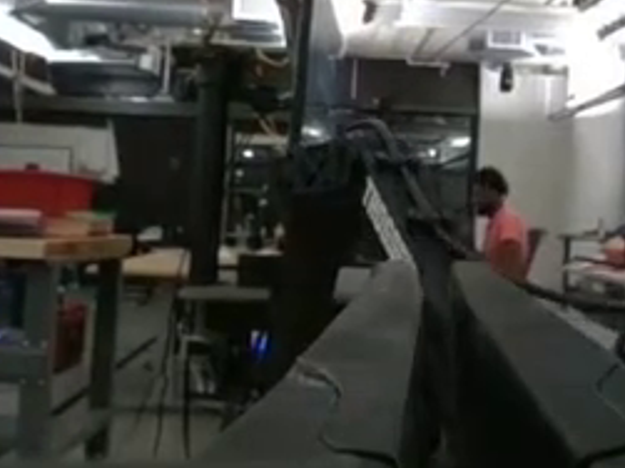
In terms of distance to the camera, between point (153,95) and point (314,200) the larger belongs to point (153,95).
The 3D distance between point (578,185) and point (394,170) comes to 4.83 m.
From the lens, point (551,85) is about 5.06 m away.
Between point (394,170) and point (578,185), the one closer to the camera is point (394,170).
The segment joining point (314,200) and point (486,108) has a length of 4.71 m.
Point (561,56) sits 4.96 m from the camera.
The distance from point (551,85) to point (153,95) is 2.56 m.
